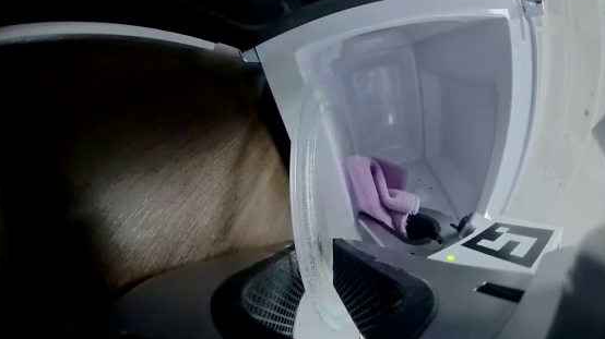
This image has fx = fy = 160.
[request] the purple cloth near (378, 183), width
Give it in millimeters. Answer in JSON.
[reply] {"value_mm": 86}
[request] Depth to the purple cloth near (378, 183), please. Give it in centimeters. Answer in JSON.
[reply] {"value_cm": 18.5}
